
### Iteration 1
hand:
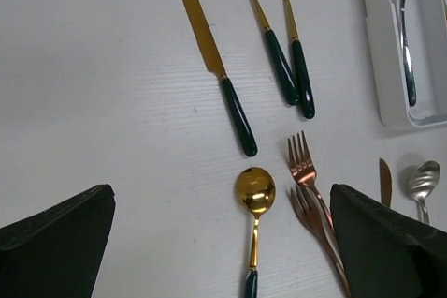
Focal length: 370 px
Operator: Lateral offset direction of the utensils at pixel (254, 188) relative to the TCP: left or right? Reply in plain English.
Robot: Right, no doubt.

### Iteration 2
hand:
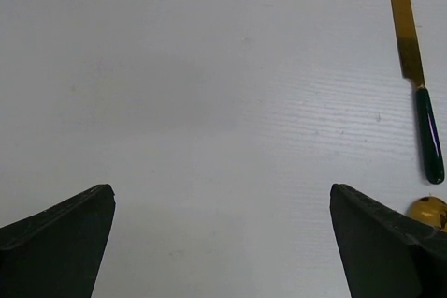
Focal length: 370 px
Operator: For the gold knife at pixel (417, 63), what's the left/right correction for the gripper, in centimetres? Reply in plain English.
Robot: Best guess: 17 centimeters right.

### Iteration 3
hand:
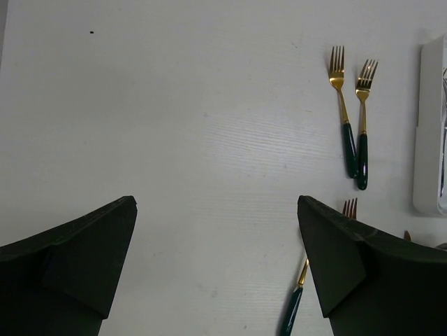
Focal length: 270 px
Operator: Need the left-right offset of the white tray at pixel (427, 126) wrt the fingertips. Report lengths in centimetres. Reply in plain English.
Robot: About 31 centimeters right.

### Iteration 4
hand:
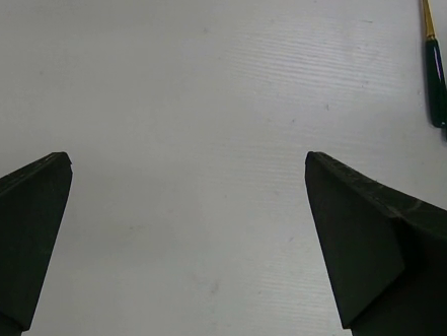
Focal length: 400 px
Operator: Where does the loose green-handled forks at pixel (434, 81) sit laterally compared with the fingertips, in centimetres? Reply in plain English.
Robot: Something like 22 centimeters right.
